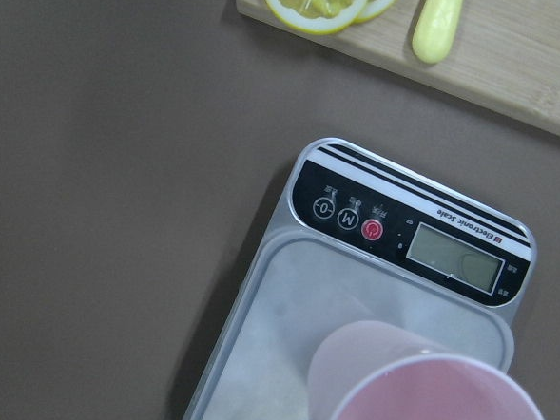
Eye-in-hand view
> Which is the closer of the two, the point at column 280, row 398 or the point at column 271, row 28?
the point at column 280, row 398
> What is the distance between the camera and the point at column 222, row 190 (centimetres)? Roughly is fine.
25 cm
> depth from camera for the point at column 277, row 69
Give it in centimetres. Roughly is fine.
26 cm
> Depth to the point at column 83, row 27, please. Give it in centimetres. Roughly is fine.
25 cm
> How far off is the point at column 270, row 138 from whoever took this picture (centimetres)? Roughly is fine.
26 cm
